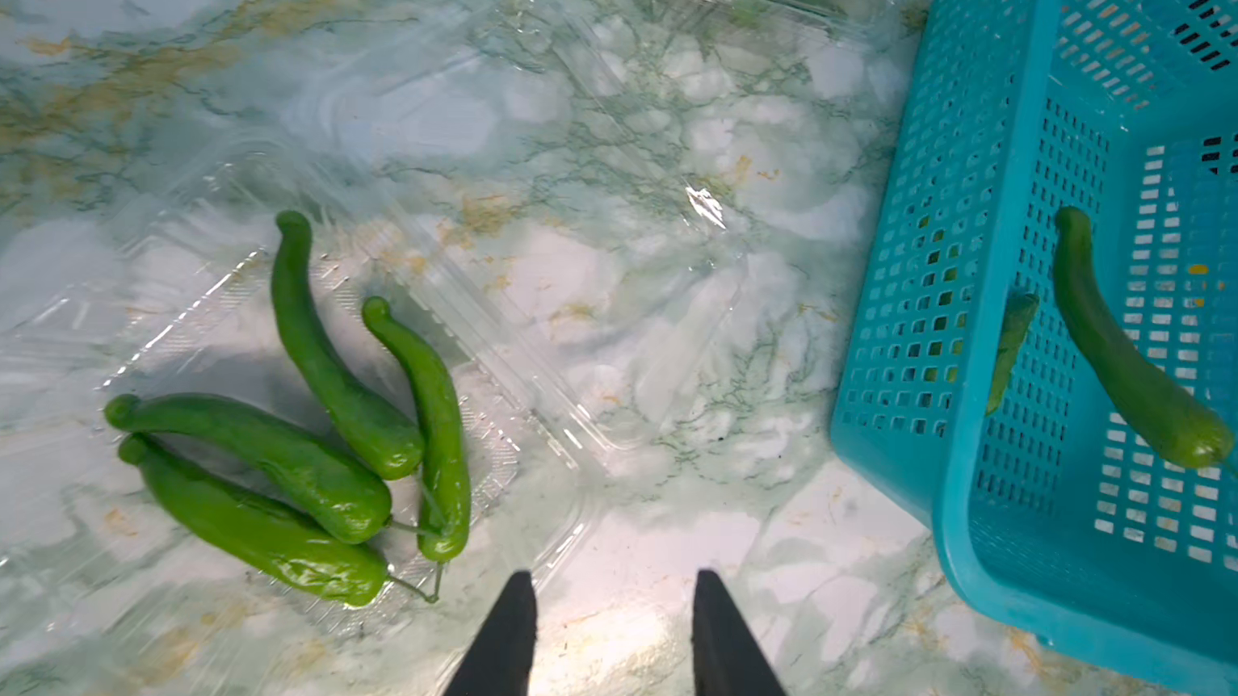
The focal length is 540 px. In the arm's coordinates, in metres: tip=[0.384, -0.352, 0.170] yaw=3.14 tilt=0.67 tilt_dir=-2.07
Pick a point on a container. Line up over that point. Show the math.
Container: pixel (498, 425)
Spot straight below the gripper: (480, 458)
Gap right in the image ≈ 0.008 m
Gap up in the image ≈ 0.013 m
Image right, in the arm's axes = (cos(yaw), sin(yaw)) = (cos(3.14), sin(3.14)) = (-1.000, 0.002)
Image up, in the arm's axes = (-sin(yaw), cos(yaw)) = (-0.002, -1.000)
Move = gap right · image right + gap up · image up = 0.008 · (-1.000, 0.002) + 0.013 · (-0.002, -1.000) = (-0.008, -0.013) m
New position = tip + move = (0.384, -0.352) + (-0.008, -0.013) = (0.376, -0.365) m
Length of the move = √((-0.008)² + (-0.013)²) = 0.015 m
Lined up before moving (within 0.02 m)? 0.015 < 0.02, so yes
